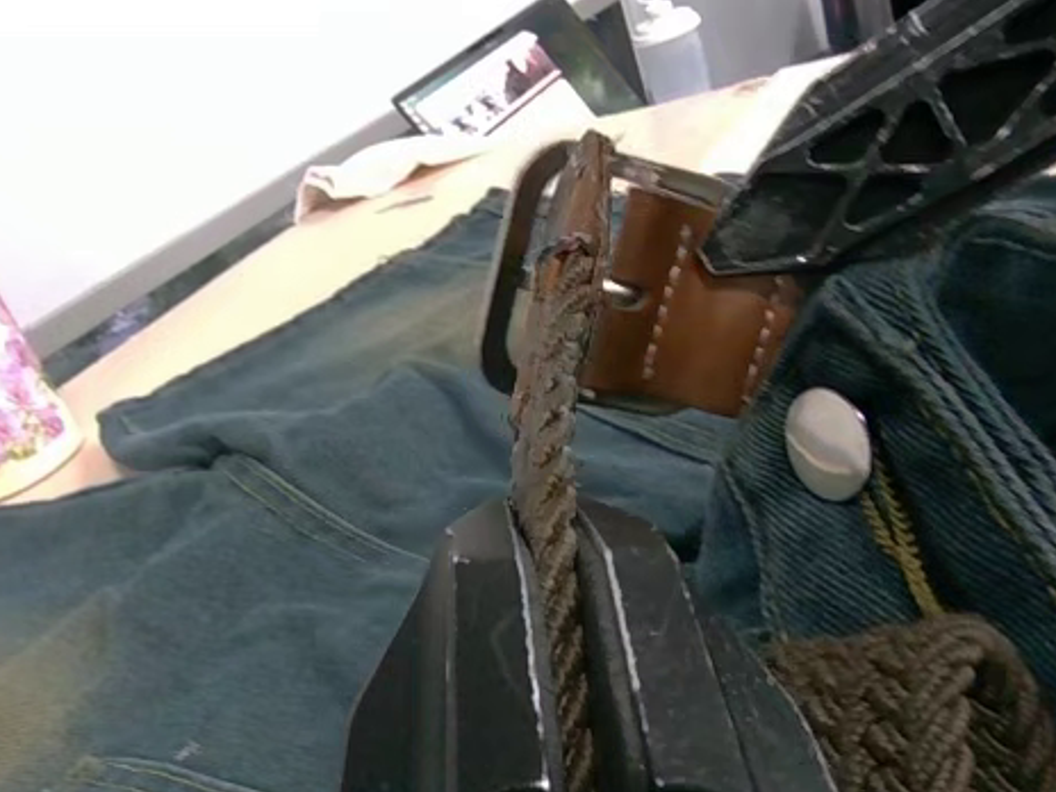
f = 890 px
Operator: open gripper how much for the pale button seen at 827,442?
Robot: 0.5 in.
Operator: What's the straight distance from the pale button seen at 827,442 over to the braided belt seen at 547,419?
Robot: 2.5 in.
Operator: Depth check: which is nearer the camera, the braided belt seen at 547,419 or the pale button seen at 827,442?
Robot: The braided belt.
